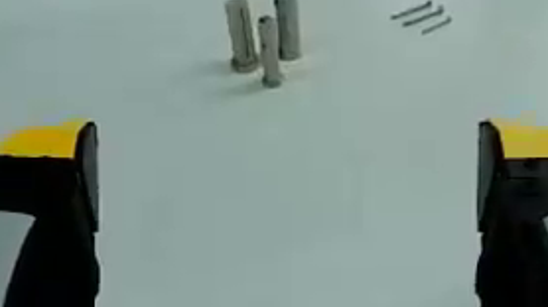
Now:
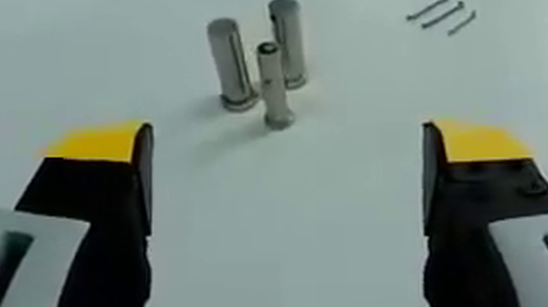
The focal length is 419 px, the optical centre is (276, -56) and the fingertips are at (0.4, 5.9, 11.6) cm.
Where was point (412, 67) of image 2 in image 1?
[388, 54]
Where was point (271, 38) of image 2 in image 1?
[271, 15]
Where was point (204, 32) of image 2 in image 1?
[222, 9]
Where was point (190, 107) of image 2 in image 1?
[206, 67]
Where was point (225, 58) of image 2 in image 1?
[237, 30]
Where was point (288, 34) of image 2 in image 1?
[288, 15]
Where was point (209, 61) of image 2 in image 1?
[226, 33]
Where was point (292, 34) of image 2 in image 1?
[291, 16]
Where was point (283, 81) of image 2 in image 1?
[278, 49]
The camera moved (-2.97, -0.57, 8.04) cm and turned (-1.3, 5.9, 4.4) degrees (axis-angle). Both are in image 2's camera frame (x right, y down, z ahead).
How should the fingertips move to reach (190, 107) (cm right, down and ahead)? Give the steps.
Same point in image 1: (206, 67)
Lens distortion: too large to triangulate
Depth ≈ 27.1 cm
Right of the camera ≈ -6.0 cm
Down from the camera ≈ 11.4 cm
Offset = (right, down, depth) - fingertips = (-6.0, 11.4, 27.1) - (0.4, 5.9, 11.6) = (-6.4, 5.5, 15.5) cm
Between the fingers? no
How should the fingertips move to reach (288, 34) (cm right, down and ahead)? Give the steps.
Same point in image 1: (288, 15)
Lens distortion: small
Corrected for the turn = (288, 15) rotated by (1.3, -5.9, -4.4) degrees = (250, 6)
Shift in x = 250 - 288 = -38 px
Pixels from centre = 250 - 276 = -26 px
Depth = (focal length * move right - pixels from centre * move ahead) / shift = (419 * (-2.97) - (-26) * 8.04) / (-38) = (-1244.43 - (-209.04)) / (-38) = -1035.39 / (-38) = 27.2 cm
Right of the camera = (x - centre x) * depth / focal length = (288 - 276) * 27.2 / 419 = 0.8 cm
Down from the camera = (y - centre y) * depth / focal length = (34 - (-56)) * 27.2 / 419 = 5.8 cm
Offset = (right, down, depth) - fingertips = (0.8, 5.8, 27.2) - (0.4, 5.9, 11.6) = (0.4, -0.1, 15.6) cm
Between the fingers? no
